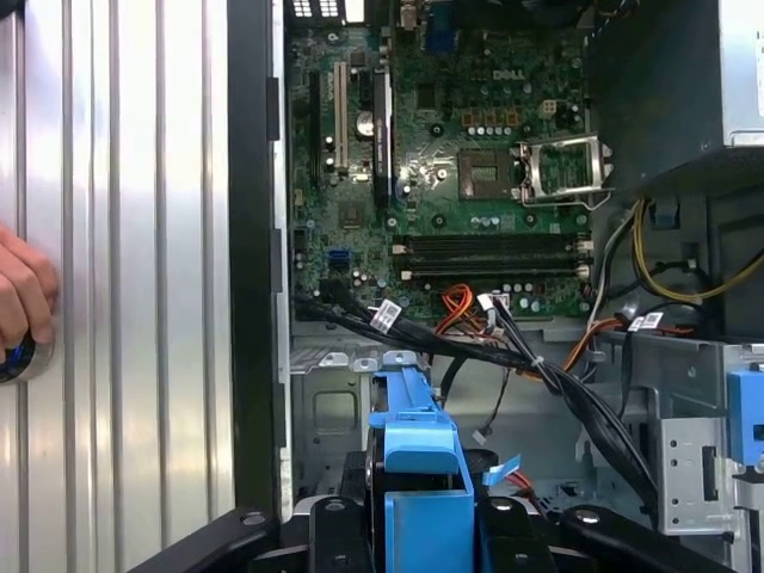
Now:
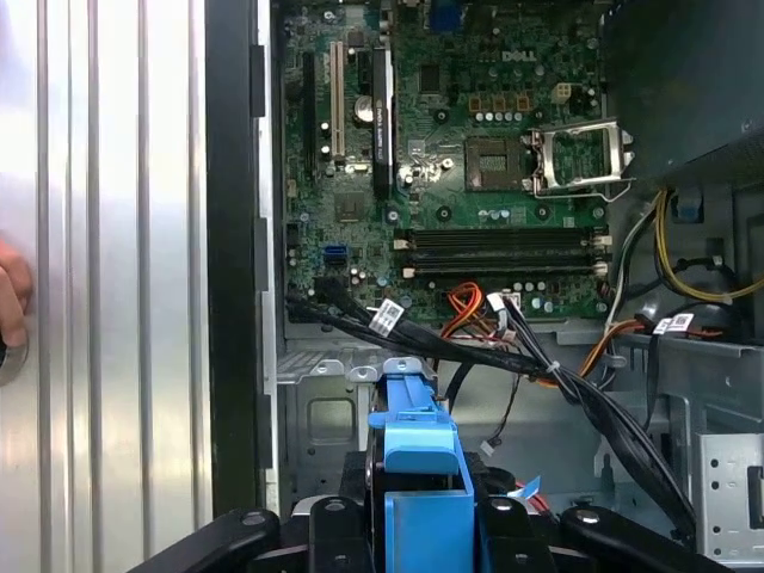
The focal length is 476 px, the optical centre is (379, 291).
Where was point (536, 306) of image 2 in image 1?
[524, 305]
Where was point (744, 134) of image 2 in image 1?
[704, 152]
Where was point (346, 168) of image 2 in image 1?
[349, 178]
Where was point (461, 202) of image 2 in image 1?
[455, 210]
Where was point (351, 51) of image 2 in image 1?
[353, 71]
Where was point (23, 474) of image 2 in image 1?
[49, 465]
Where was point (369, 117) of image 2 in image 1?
[370, 131]
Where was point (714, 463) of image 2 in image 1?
[673, 444]
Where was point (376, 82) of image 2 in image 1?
[377, 102]
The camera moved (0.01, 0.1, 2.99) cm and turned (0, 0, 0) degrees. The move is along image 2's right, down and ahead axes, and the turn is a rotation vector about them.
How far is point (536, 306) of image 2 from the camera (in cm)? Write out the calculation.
In image 1: (524, 305)
Lens distortion: small
With the camera's turn undone = (524, 305) rotated by (0, 0, 0) degrees = (524, 305)
Parallax in x = 524 − 536 = -12 px
Pixels from centre = 524 − 379 = 145 px
Depth = (focal length × move right − pixels from centre × move ahead) / parallax = (476 × 0.01 − 145 × 2.99) / (-12) = (4.76 − 433.55) / (-12) = -428.79 / (-12) = 35.7 cm
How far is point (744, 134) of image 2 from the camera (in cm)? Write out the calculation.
In image 1: (704, 152)
Lens distortion: small
With the camera's turn undone = (704, 152) rotated by (0, 0, 0) degrees = (704, 152)
Parallax in x = 704 − 744 = -40 px
Pixels from centre = 704 − 379 = 325 px
Depth = (focal length × move right − pixels from centre × move ahead) / parallax = (476 × 0.01 − 325 × 2.99) / (-40) = (4.76 − 971.75) / (-40) = -966.99 / (-40) = 24.2 cm
